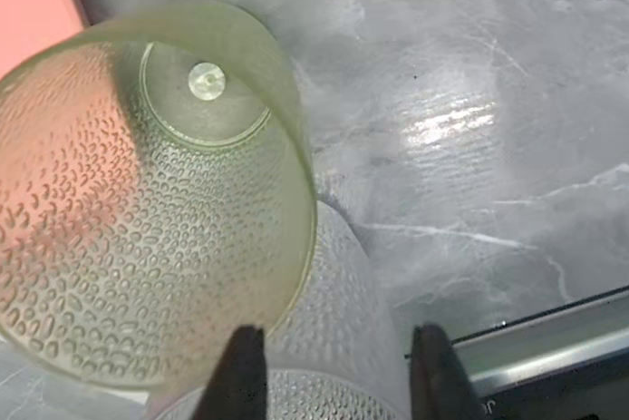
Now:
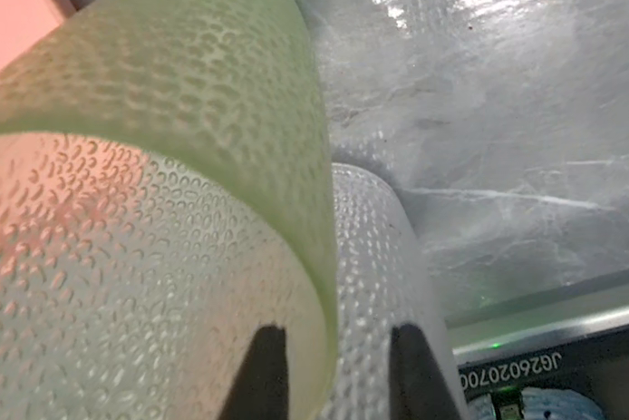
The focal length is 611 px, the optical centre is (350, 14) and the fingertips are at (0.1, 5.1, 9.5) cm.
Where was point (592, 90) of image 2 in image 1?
[512, 135]
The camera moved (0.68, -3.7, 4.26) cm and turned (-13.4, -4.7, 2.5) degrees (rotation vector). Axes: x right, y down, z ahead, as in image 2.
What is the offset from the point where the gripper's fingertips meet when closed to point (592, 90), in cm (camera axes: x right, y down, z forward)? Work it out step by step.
Same point in image 1: (512, 135)
Lens distortion: small
With the camera's turn undone = (512, 135) rotated by (13.4, 4.7, -2.5) degrees = (566, -17)
Parallax in y = -17 − 90 = -107 px
Pixels from centre = -17 − 14 = -31 px
Depth = (focal length × move down − pixels from centre × move ahead) / parallax = (611 × (-3.7) − (-31) × 4.26) / (-107) = (-2260.7 − (-132.06)) / (-107) = -2128.64 / (-107) = 19.9 cm
Right of the camera ≈ 7.9 cm
Down from the camera ≈ 2.3 cm
Offset = (right, down, depth) − fingertips = (7.9, 2.3, 19.9) − (0.1, 5.1, 9.5) = (7.8, -2.8, 10.4) cm
Between the fingers? no
